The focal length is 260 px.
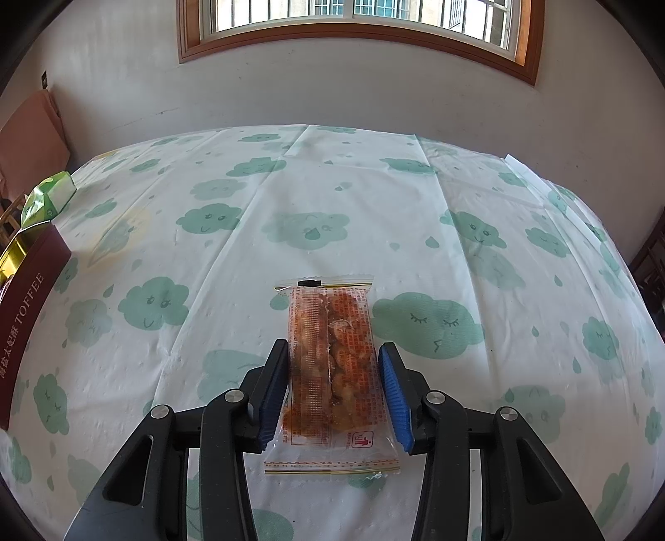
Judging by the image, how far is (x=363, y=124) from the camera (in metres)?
0.886

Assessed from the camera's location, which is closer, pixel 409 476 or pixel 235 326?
pixel 409 476

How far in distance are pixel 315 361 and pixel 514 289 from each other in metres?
0.158

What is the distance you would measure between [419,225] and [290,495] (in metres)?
0.203

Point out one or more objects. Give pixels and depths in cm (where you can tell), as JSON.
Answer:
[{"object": "cloud-print tablecloth", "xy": [332, 208], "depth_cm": 21.0}, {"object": "clear red-printed snack packet", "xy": [332, 366]}]

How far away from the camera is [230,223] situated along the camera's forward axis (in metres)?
0.195

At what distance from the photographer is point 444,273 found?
0.167 meters

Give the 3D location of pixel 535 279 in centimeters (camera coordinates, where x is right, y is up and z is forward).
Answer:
(17.0, 0.3, 16.8)

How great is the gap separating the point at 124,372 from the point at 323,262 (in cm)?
15.0

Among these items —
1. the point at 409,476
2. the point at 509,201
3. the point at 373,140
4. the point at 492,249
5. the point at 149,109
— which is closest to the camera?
the point at 409,476

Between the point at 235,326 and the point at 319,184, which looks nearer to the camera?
the point at 235,326

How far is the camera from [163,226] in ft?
0.642

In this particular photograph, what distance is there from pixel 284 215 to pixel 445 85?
0.966 m

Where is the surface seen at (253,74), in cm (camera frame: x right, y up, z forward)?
(-33.4, 86.2, 76.8)

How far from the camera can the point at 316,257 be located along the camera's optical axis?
172 mm

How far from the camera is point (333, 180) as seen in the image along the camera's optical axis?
243 mm

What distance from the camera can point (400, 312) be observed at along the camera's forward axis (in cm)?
14.6

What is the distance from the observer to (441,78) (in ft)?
2.205
